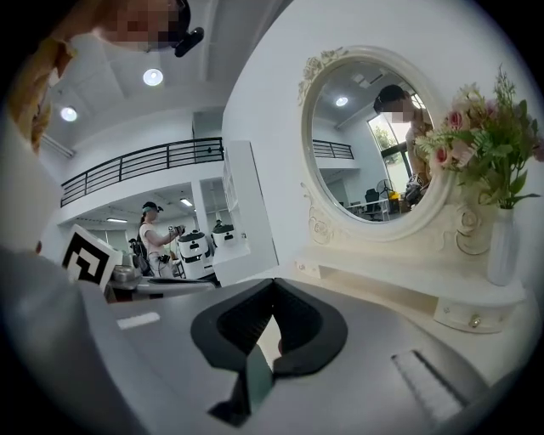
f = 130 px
For the spot at pixel (x=308, y=176) versus the spot at pixel (x=223, y=240), closer to the camera is the spot at pixel (x=308, y=176).
Looking through the camera, the spot at pixel (x=196, y=128) is about 3.2m away.
The depth of the spot at pixel (x=222, y=213) exceeds that of the spot at pixel (x=229, y=191) by 2.2m.
Along the camera's viewing axis, the spot at pixel (x=383, y=290) is 0.3m out.
The spot at pixel (x=212, y=254) has a depth from the camera of 2.3m.
The estimated distance from the spot at pixel (x=223, y=240) to the spot at pixel (x=229, y=191) is 1.1m.
The spot at pixel (x=308, y=176) and the spot at pixel (x=212, y=254) sit about 2.4m from each other.
